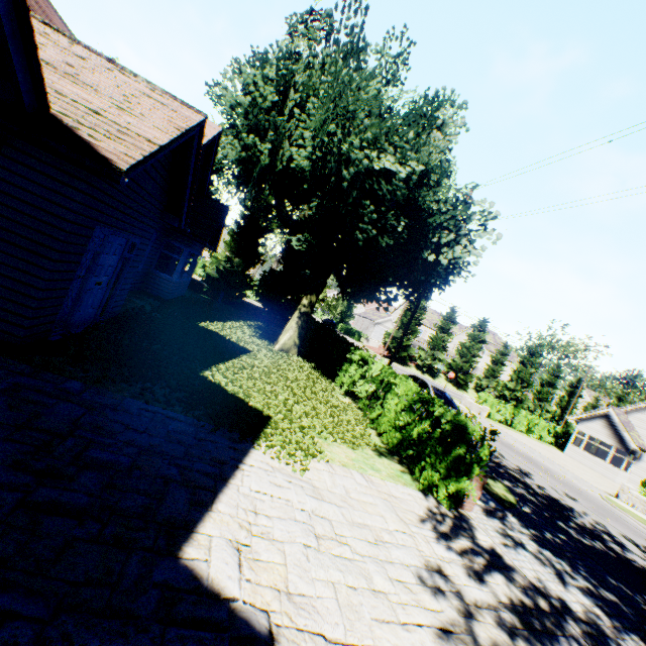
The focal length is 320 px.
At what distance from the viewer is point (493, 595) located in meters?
4.48

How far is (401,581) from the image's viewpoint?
3.93 metres

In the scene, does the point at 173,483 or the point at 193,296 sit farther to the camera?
the point at 193,296

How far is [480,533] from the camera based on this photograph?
20.2 ft

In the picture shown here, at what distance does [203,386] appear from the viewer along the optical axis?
6.90 m

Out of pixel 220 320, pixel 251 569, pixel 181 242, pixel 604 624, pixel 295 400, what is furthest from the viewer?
pixel 220 320

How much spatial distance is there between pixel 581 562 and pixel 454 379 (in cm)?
4586

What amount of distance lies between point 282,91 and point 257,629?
1391 cm

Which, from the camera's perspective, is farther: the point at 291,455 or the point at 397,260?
the point at 397,260

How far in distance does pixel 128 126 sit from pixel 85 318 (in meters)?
4.19

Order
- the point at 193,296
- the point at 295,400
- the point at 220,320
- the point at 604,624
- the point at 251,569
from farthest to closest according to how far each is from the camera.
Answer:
the point at 193,296
the point at 220,320
the point at 295,400
the point at 604,624
the point at 251,569

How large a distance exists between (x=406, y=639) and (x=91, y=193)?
7.25 m

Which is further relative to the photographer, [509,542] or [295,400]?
[295,400]

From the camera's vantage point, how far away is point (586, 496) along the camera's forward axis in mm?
14352

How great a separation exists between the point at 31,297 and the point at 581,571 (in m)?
11.1

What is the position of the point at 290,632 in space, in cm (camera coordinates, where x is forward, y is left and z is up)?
(274, 28, -262)

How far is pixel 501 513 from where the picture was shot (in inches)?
291

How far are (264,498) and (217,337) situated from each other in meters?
8.12

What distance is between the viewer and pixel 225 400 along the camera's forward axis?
22.4 feet

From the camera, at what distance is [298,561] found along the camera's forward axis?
3.52m

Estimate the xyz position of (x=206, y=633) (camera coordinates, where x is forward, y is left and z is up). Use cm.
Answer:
(245, 88, -236)

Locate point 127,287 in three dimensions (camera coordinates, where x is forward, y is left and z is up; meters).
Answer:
(8.87, 5.36, 0.98)

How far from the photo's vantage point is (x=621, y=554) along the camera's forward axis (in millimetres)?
8609
